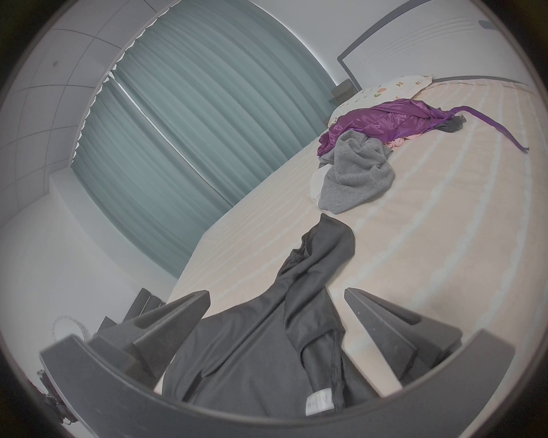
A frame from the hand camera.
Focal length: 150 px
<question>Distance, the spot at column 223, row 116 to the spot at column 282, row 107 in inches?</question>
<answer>approx. 22.6 in</answer>
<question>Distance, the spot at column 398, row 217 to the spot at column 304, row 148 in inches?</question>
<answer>approx. 40.9 in</answer>
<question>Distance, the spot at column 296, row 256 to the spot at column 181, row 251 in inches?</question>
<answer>approx. 84.2 in</answer>
